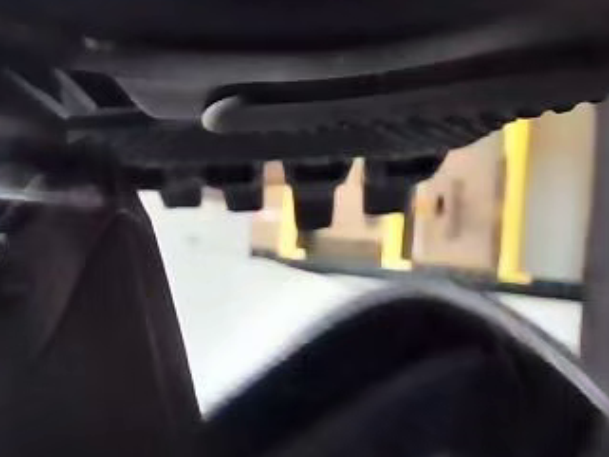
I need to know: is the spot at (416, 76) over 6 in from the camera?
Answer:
no
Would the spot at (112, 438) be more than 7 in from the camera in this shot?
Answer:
no
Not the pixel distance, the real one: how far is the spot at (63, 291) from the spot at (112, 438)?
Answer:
The estimated distance from the spot at (112, 438) to the spot at (63, 291) is 0.9 in.
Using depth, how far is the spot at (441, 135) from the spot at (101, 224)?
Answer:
The spot at (441, 135) and the spot at (101, 224) sit about 1.9 in from each other.
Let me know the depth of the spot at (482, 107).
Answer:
The camera's distance to the spot at (482, 107) comes out to 3.0 in.
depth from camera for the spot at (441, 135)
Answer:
The depth at the spot at (441, 135) is 3.4 in.
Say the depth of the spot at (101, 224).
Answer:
The spot at (101, 224) lies at roughly 2.9 in from the camera.
